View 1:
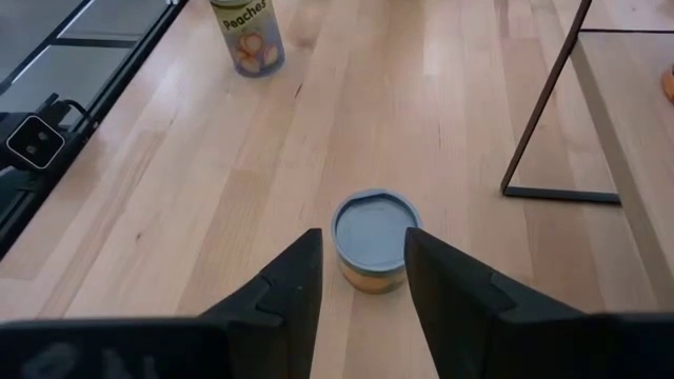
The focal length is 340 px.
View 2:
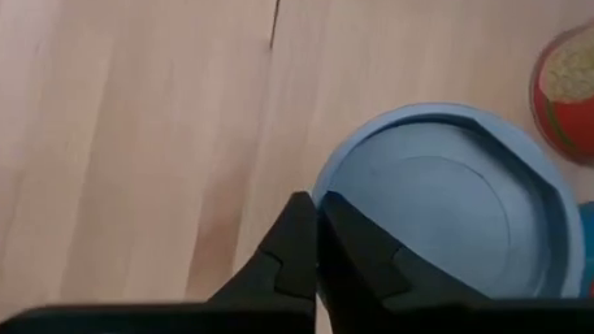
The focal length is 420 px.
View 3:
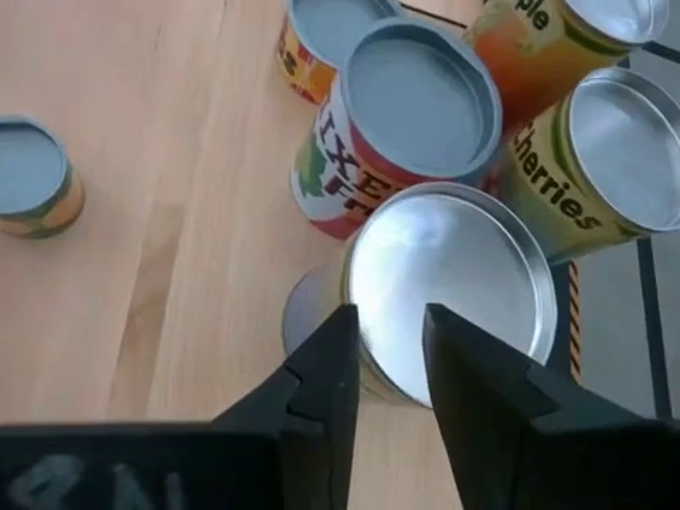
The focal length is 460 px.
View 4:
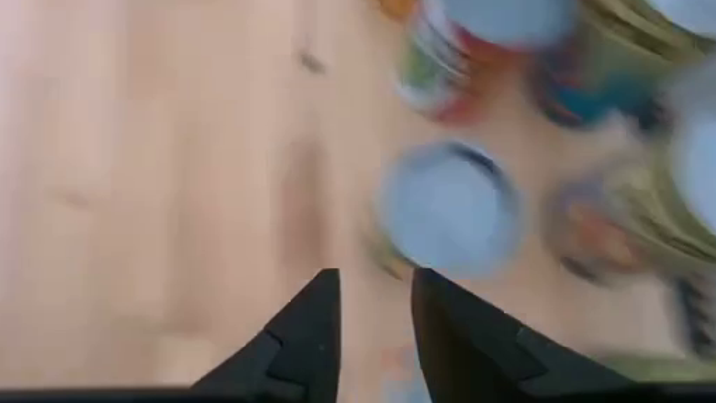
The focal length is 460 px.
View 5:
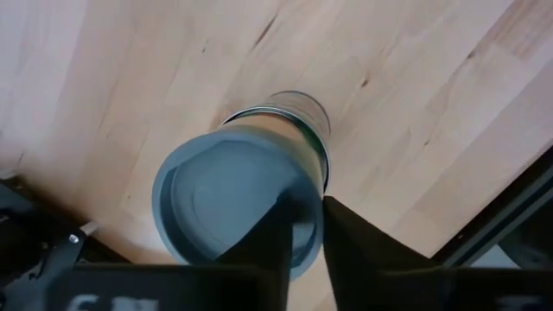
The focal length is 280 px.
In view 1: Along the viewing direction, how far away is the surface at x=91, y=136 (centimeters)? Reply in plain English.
From the look of it, the surface at x=91, y=136 is 40.7 centimeters from the camera.

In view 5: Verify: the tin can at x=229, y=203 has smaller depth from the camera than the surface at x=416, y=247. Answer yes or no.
Yes

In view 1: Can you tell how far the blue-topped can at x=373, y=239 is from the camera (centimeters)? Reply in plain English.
Looking through the camera, the blue-topped can at x=373, y=239 is about 24.1 centimeters away.

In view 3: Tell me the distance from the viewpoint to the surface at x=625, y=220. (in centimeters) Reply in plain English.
Seen from the camera, the surface at x=625, y=220 lies at a depth of 16.3 centimeters.

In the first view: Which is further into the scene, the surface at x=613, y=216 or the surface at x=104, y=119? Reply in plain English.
Between the surface at x=613, y=216 and the surface at x=104, y=119, the greater distance from the camera belongs to the surface at x=104, y=119.

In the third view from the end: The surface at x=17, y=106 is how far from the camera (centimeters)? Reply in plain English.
The surface at x=17, y=106 lies at roughly 33.8 centimeters from the camera.

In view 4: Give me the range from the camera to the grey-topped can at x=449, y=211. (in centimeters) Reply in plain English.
Seen from the camera, the grey-topped can at x=449, y=211 lies at a depth of 21.4 centimeters.

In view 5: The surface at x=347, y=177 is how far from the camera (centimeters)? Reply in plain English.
The picture puts the surface at x=347, y=177 at a depth of 24.2 centimeters.

